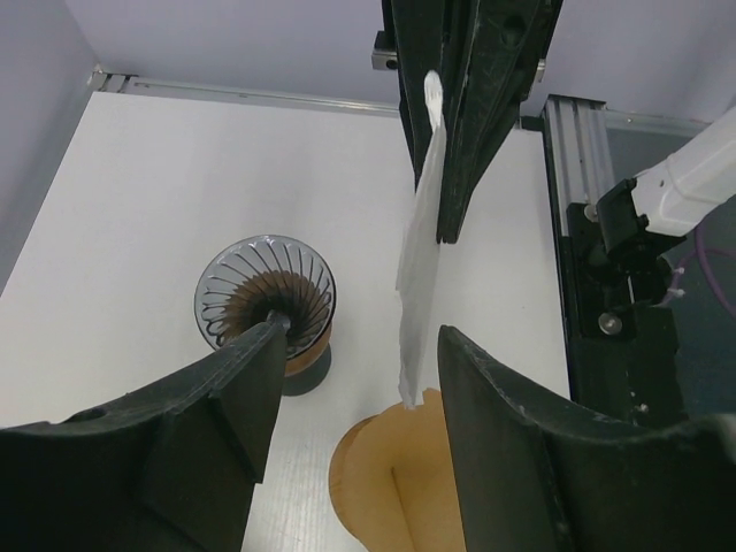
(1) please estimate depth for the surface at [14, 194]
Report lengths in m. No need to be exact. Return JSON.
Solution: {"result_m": 0.59}
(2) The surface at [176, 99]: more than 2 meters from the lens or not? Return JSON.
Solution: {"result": false}
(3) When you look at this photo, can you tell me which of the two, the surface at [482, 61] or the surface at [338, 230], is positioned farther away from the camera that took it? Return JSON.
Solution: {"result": "surface at [338, 230]"}
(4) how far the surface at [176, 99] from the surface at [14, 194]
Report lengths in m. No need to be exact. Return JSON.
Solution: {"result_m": 0.26}
